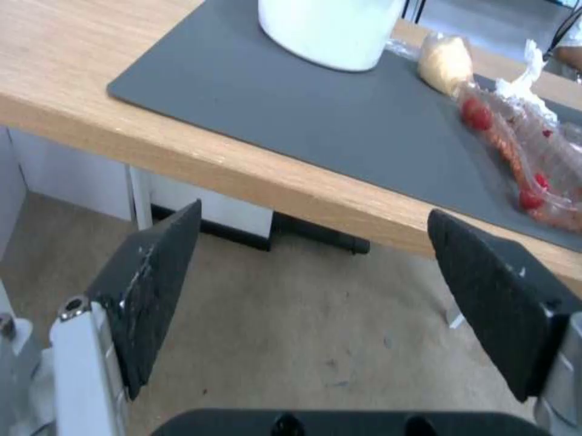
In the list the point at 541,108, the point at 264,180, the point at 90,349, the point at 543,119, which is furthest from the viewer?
the point at 541,108

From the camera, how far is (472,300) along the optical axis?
10.3 cm

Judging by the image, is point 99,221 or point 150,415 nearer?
point 150,415

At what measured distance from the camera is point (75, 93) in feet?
0.842

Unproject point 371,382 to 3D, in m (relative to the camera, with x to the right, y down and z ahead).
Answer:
(0.284, 0.422, 1.016)

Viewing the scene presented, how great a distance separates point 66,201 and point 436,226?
1400 millimetres

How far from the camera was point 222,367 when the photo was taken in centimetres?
93.4

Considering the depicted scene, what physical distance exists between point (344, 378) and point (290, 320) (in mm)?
240

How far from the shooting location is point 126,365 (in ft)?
0.257

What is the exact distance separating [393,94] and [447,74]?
0.102 metres

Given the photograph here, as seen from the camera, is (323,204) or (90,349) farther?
(323,204)

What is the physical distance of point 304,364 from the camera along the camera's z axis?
3.278ft

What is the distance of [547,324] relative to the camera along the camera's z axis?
76 millimetres

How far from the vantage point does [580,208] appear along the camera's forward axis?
0.269 m

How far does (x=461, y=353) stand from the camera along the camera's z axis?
1174 mm

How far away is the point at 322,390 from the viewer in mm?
961

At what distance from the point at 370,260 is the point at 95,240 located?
3.702 ft

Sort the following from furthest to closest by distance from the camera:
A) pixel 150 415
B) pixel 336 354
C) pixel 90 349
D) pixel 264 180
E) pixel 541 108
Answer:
pixel 336 354 > pixel 150 415 > pixel 541 108 > pixel 264 180 > pixel 90 349

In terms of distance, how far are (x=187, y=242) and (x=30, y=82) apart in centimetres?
24.8

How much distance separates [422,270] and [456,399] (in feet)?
1.516

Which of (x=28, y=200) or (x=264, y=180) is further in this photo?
(x=28, y=200)

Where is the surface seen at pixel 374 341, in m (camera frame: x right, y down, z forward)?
(0.322, 0.346, 1.113)

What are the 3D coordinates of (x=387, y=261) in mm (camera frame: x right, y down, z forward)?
(460, 145, 1384)
